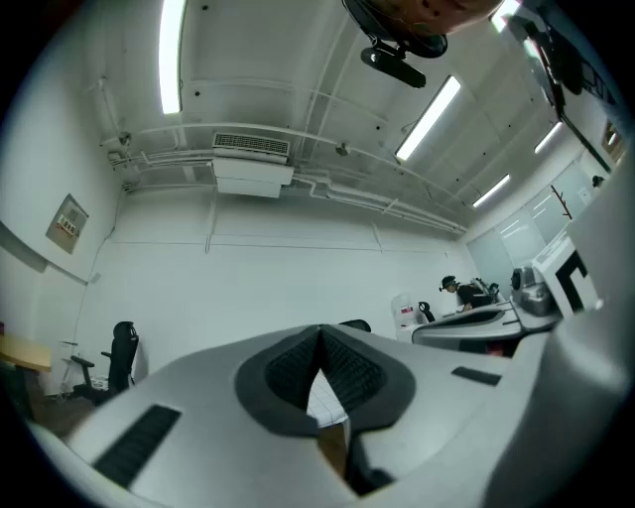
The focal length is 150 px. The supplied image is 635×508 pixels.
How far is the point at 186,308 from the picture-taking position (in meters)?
0.966

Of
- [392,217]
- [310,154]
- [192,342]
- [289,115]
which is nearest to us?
[192,342]

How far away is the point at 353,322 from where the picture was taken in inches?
46.11

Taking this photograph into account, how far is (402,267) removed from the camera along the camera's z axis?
213.2cm

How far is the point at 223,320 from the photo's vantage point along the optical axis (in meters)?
1.062

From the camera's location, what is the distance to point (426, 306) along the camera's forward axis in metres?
1.813

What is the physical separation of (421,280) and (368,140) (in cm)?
227.1

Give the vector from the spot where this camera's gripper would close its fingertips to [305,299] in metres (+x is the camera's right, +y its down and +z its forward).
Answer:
(-0.141, 0.398, 1.305)

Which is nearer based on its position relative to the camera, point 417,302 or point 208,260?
point 208,260

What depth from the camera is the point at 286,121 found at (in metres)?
1.260

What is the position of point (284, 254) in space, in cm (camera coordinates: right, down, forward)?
(-36.4, 1.8, 155.2)

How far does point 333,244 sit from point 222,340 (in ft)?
5.023

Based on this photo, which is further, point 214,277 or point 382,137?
point 382,137

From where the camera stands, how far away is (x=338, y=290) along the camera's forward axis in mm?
1594

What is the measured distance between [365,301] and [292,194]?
1658 mm

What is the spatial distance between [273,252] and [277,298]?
473 mm

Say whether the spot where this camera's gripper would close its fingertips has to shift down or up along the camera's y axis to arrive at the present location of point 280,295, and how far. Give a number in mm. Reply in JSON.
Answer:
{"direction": "down", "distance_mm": 344}

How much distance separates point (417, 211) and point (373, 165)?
3.675ft

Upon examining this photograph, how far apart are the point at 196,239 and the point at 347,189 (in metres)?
1.739

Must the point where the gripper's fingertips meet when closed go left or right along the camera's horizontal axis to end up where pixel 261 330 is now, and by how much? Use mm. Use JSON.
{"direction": "left", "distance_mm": 494}

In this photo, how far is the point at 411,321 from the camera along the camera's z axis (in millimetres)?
1561

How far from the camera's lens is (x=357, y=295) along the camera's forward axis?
64.94 inches

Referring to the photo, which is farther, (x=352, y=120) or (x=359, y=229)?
(x=359, y=229)

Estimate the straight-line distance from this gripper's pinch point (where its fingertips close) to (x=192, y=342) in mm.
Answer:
1425

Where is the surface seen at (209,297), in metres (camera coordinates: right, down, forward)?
(-0.938, 0.383, 1.097)

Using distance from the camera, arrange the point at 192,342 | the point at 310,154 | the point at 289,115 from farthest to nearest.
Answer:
the point at 310,154 > the point at 289,115 > the point at 192,342

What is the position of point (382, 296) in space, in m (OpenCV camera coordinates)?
(0.804, 0.549, 1.768)
